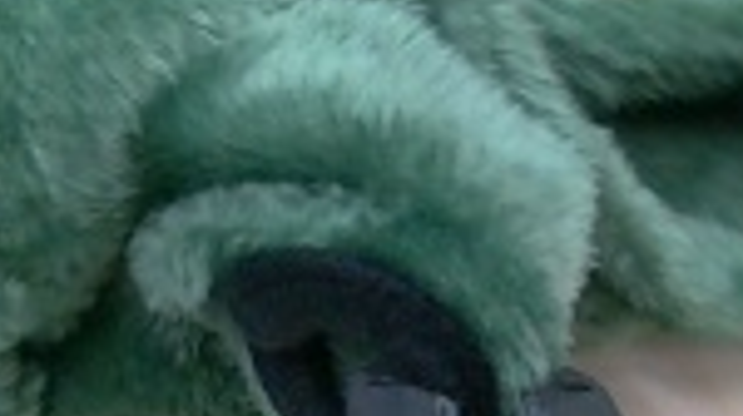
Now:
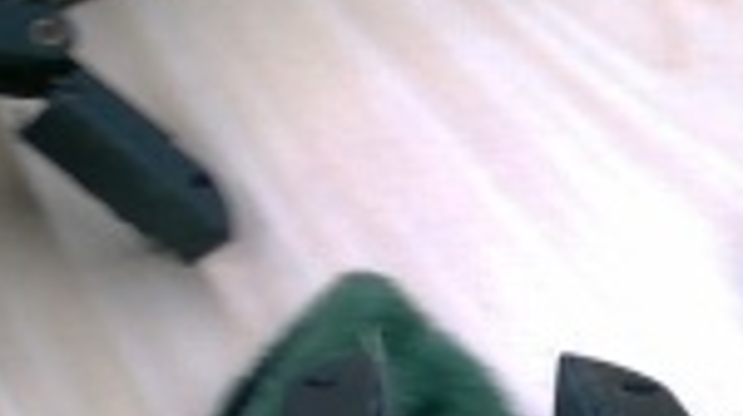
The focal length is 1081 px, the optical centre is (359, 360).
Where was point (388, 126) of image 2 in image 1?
out of view
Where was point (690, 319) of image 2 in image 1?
out of view
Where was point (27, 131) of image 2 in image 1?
out of view
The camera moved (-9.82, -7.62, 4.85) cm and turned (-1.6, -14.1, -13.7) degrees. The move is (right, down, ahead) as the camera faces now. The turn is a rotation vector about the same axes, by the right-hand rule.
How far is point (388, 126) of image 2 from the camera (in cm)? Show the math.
Same point in image 1: out of view, so can't triangulate
Depth by eye ≈ 22.9 cm
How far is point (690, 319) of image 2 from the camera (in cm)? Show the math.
Same point in image 1: out of view, so can't triangulate
Depth by eye ≈ 19.6 cm
